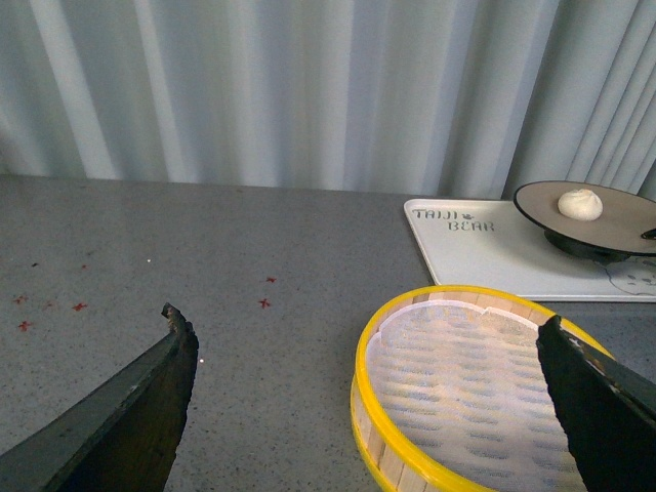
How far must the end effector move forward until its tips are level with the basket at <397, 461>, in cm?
The approach depth from the fingertips to the basket at <397, 461> is about 7.9 centimeters.
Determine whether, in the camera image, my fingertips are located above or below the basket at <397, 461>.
The fingertips appear above the basket at <397, 461> in the camera image.
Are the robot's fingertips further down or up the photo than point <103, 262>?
In the photo, the robot's fingertips appear further down.
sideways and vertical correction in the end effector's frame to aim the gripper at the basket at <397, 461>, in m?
The in-plane displacement from the gripper axis to the basket at <397, 461> amounts to 0.035 meters right and 0.175 meters down.
